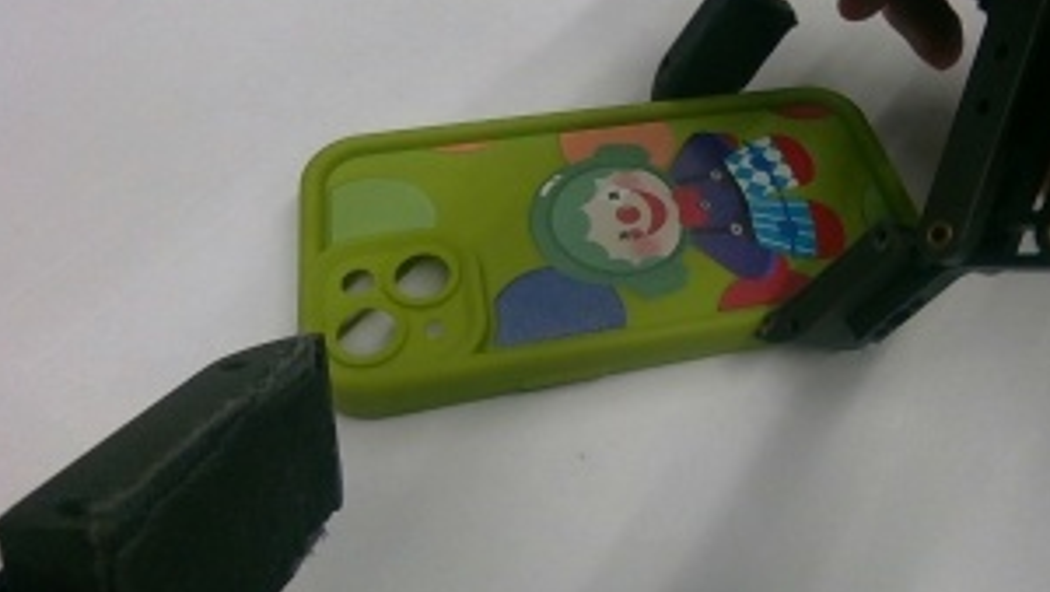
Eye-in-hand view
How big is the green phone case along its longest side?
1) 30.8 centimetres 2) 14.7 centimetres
2
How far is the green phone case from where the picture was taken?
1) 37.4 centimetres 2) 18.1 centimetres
2
